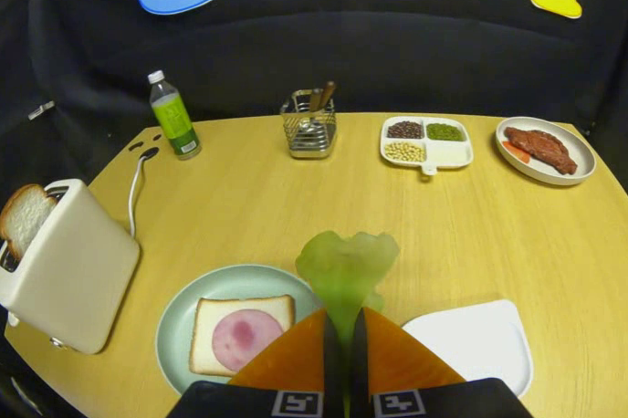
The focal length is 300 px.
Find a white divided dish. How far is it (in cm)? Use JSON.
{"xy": [448, 152], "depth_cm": 48.7}
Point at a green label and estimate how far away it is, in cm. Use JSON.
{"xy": [169, 111], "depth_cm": 48.9}
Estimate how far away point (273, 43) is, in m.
0.57
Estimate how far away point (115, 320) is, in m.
0.28
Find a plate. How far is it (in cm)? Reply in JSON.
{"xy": [250, 280], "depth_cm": 31.9}
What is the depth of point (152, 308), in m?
0.30
